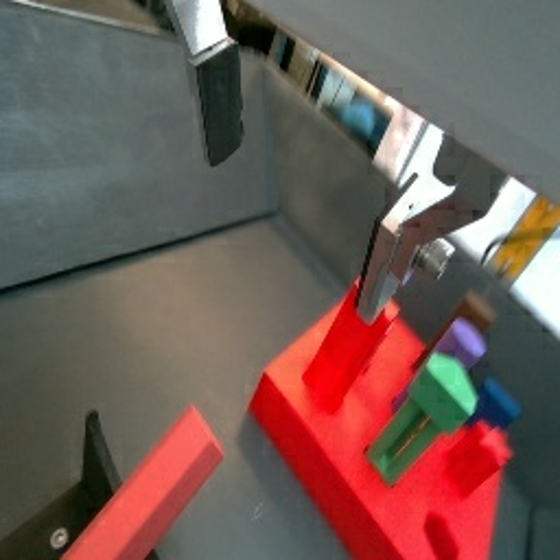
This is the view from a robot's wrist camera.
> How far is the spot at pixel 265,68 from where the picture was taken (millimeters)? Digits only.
606
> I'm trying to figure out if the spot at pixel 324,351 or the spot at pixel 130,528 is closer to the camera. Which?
spot at pixel 130,528
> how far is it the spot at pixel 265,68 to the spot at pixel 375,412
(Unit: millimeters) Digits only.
475
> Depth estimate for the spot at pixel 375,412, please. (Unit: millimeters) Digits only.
360
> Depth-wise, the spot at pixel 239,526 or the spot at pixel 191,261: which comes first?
spot at pixel 239,526
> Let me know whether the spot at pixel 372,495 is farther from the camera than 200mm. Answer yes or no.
yes
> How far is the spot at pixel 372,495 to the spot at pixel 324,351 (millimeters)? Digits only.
103
